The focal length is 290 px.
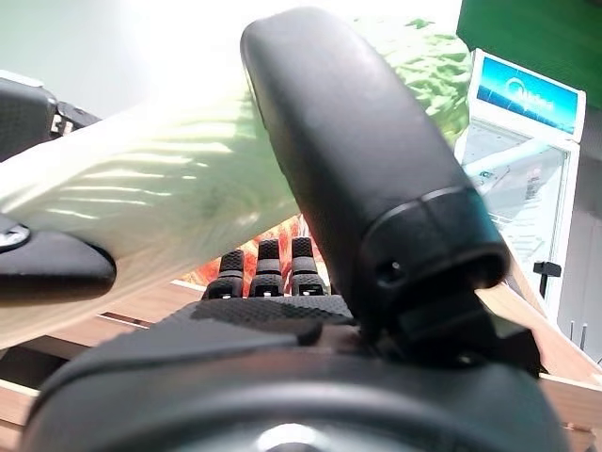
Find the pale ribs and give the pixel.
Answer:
(169, 179)

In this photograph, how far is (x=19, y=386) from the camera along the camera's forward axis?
333mm

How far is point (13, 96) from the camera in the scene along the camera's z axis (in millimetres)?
132

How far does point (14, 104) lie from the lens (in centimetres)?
13.4

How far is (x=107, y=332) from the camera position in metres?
0.337

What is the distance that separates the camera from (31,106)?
13.6 cm

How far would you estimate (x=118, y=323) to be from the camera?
0.333 metres
